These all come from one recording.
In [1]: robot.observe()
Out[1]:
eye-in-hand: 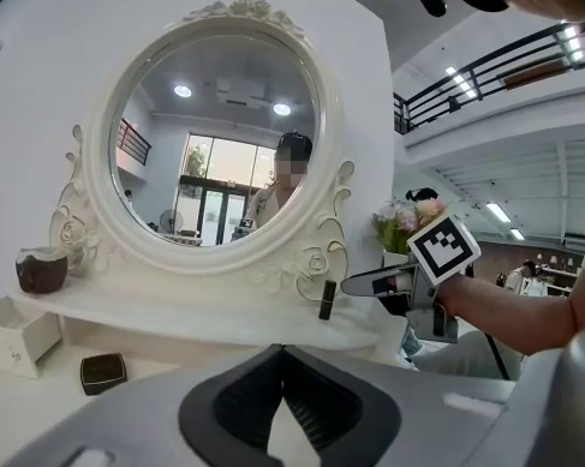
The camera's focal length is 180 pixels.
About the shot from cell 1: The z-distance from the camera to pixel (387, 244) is thirty-five centimetres.
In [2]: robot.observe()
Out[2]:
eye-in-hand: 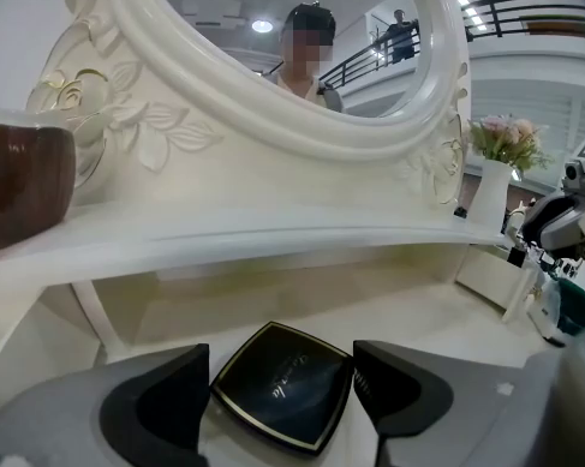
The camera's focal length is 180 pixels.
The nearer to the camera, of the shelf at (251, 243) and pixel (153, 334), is the shelf at (251, 243).
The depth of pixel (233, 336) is twelve centimetres.
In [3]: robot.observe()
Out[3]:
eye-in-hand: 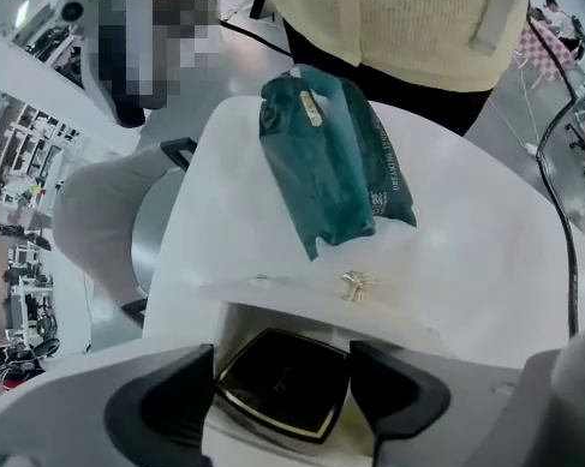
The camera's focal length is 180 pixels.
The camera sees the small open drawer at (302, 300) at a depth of nine centimetres.
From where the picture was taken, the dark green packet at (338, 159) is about nine centimetres away.
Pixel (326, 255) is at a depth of fifteen centimetres.
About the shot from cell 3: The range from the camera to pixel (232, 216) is eighteen centimetres.
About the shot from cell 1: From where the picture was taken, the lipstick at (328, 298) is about thirty-two centimetres away.
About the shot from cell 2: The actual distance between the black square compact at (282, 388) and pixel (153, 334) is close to ten centimetres.
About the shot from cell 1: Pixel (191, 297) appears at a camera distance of thirty centimetres.
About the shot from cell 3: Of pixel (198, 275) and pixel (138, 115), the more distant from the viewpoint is pixel (198, 275).
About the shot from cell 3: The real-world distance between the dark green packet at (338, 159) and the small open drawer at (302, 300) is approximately seven centimetres.
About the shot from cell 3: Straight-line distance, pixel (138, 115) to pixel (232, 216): twelve centimetres.
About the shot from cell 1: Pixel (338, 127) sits thirty-seven centimetres from the camera.
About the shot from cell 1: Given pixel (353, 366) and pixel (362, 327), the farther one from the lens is pixel (362, 327).
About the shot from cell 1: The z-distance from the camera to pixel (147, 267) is twenty-seven centimetres.
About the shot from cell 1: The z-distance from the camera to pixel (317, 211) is thirty-six centimetres.
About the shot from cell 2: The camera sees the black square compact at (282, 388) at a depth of nine centimetres.
